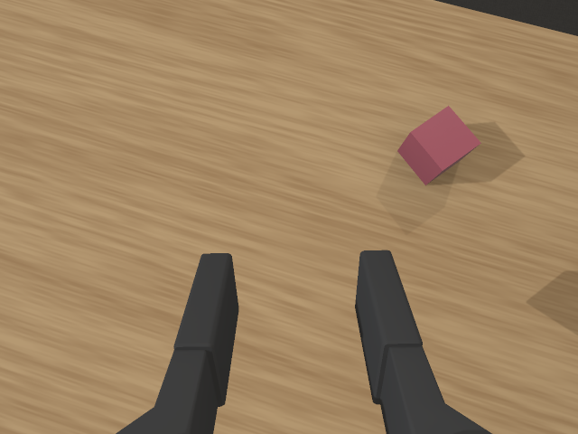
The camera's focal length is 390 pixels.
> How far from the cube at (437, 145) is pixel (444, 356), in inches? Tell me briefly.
Just about 4.8 inches.
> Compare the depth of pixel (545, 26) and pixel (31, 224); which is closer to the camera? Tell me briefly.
Pixel (31, 224).
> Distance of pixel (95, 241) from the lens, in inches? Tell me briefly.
Close to 9.5 inches.
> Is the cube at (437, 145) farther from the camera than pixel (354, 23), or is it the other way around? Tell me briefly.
Pixel (354, 23) is more distant.
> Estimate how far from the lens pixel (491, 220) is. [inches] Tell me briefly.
Looks like 9.6 inches.
